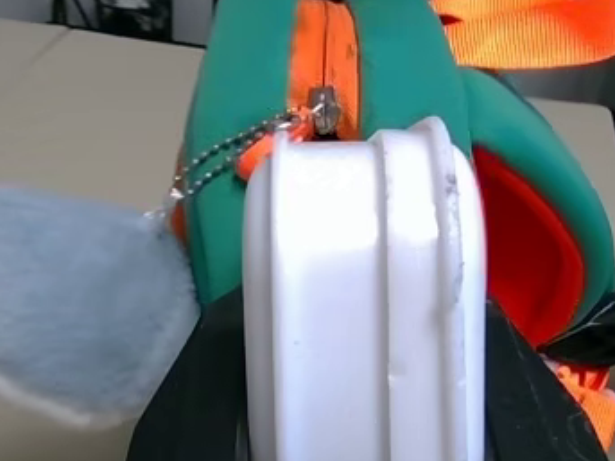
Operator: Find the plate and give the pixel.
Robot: No plate in view, so I can't say.
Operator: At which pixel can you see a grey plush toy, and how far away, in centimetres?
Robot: (36, 293), 18.9 centimetres
